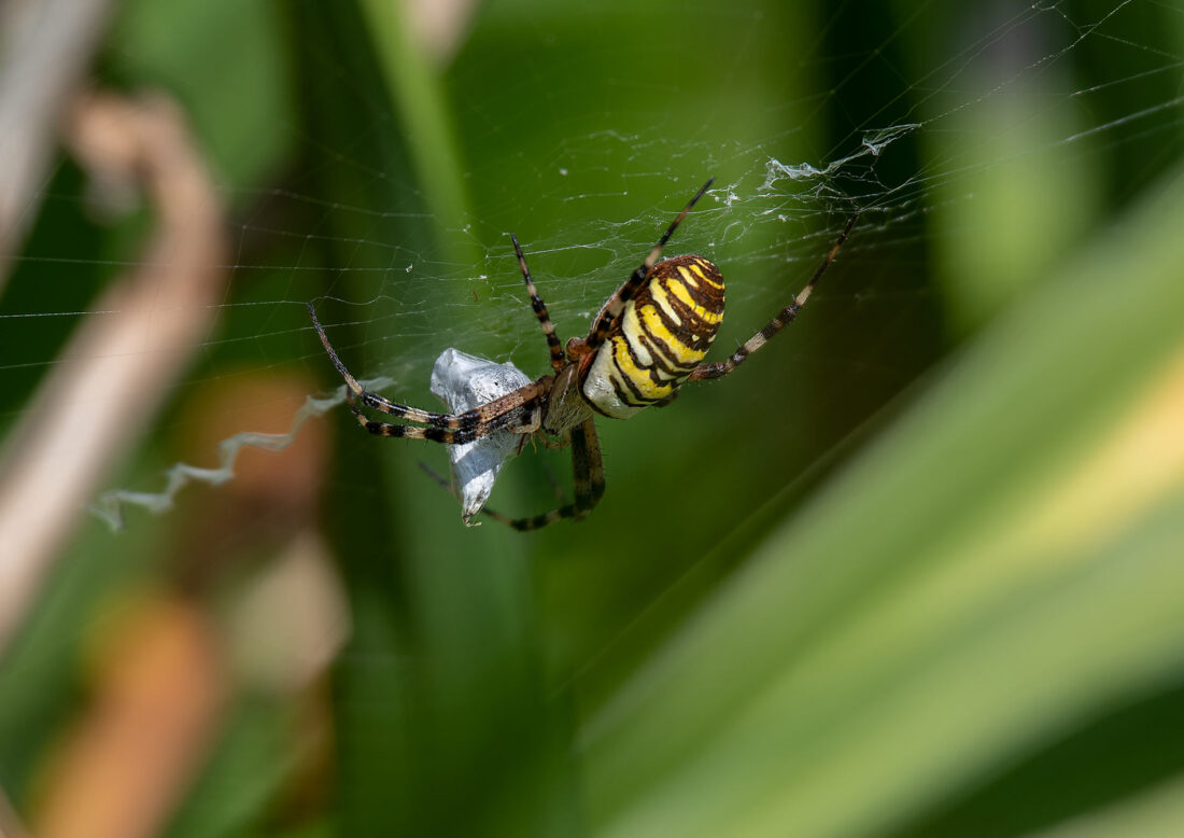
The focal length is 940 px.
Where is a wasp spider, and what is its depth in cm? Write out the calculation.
Location: (596, 365)
Opposite edges: (369, 432), (857, 213)
Size in the image = sqrt((857 - 369)^2 + (432 - 213)^2) = 535 px
Actual size: about 3.3 cm
Depth = focal length * actual size / size in the image = 940 * 3.3 / 535 = 5.8 cm
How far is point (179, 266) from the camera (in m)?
0.06
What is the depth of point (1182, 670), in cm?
4.2
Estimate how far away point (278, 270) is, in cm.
5.8
